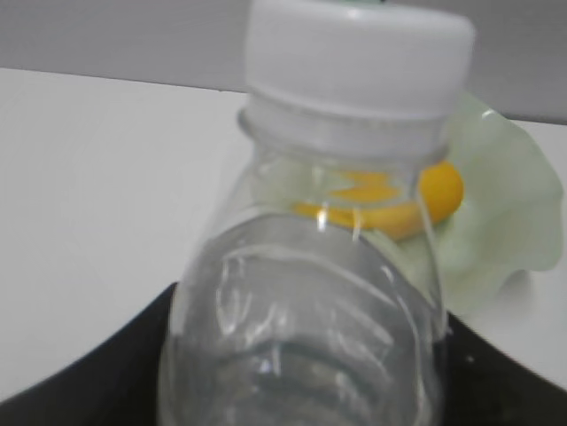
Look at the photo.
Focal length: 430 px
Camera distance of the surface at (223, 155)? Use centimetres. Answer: 37.0 centimetres
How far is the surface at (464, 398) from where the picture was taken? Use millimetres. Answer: 75 millimetres
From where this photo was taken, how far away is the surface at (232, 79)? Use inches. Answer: 16.3 inches
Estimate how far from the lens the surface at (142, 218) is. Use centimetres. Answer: 32.4 centimetres
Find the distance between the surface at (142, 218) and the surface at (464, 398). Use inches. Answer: 11.2 inches
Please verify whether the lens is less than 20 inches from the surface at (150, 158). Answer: yes
